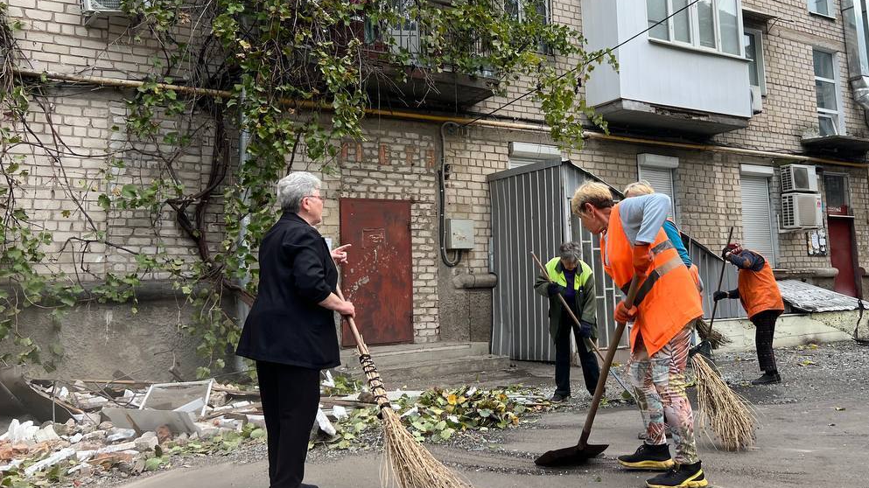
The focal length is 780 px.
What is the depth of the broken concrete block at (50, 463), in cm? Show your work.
Endpoints: (24, 473), (75, 450)
Actual size ≈ 39.5 cm
Size in the image = √((75 - 24)² + (473 - 450)²) = 56 px
Distance = focal length · actual size / size in the image = 780 · 39.5 / 56 = 550.2 cm
